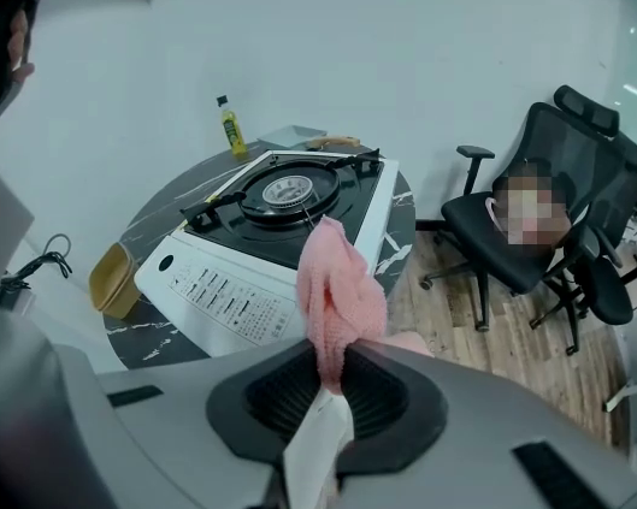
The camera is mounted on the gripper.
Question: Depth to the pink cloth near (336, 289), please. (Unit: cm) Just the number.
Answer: 10.1

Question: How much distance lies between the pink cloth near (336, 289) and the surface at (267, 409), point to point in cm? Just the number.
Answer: 6.7

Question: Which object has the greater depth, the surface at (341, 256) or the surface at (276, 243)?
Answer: surface at (276, 243)

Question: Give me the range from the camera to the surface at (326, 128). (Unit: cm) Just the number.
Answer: 75.4

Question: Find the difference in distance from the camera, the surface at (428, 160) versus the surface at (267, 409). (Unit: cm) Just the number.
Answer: 72.9

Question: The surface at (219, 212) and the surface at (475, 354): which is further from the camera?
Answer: surface at (475, 354)

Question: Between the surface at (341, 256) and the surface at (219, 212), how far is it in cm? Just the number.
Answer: 19.3

